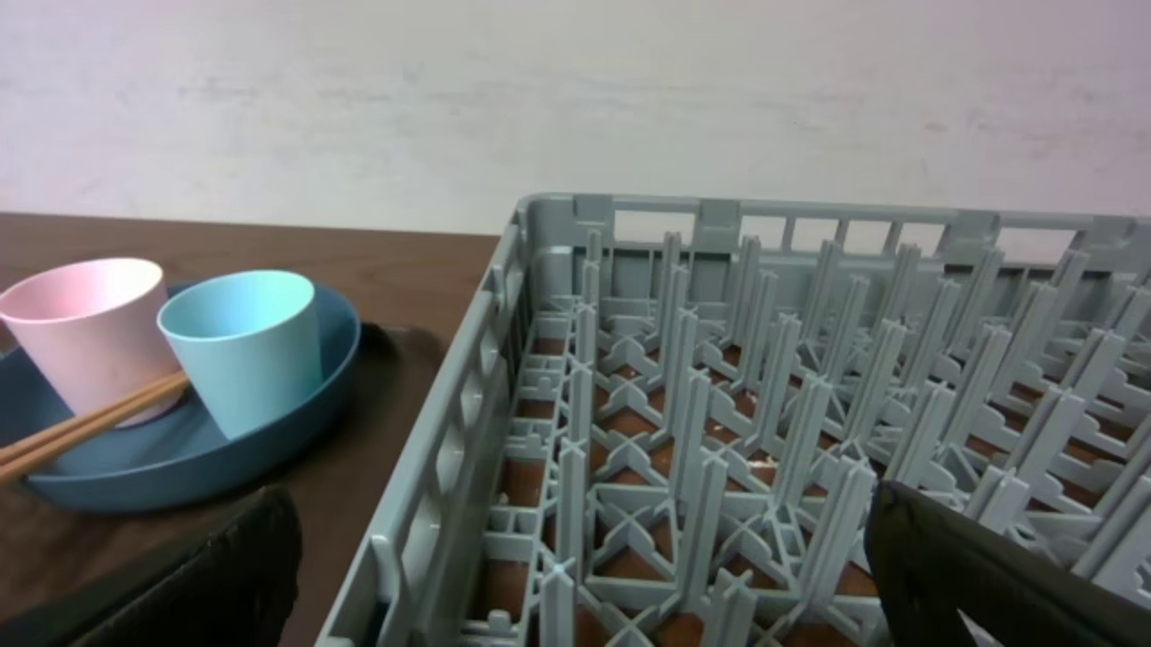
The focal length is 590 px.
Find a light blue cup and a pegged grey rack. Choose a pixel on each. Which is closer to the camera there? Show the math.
Light blue cup: at (229, 358), depth ≈ 28.5 cm
Pegged grey rack: at (569, 536), depth ≈ 24.8 cm
Depths: 24.8 < 28.5
Closer: pegged grey rack
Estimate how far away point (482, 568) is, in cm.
27.0
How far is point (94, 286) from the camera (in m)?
0.341
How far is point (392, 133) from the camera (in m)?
0.576
